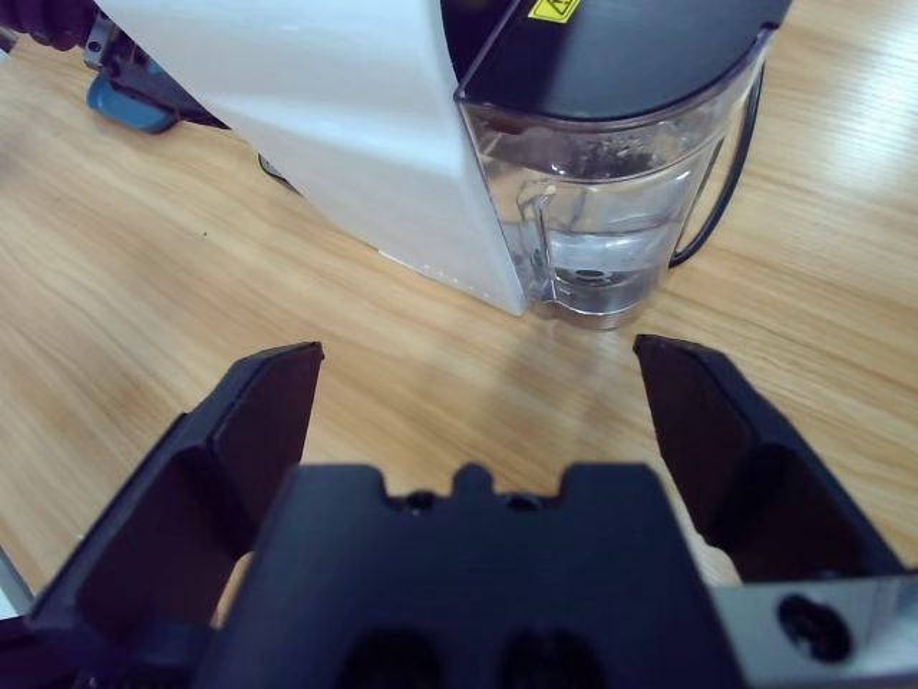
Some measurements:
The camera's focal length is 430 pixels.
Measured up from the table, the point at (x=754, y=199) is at 0.0cm.
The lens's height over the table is 26.0cm.
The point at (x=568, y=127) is 16.7cm above the table.
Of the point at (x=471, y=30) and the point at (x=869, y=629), the point at (x=471, y=30) is lower.
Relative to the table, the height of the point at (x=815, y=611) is 20.0cm.
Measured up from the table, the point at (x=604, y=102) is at 16.7cm.
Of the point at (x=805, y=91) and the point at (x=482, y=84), the point at (x=482, y=84) is higher.
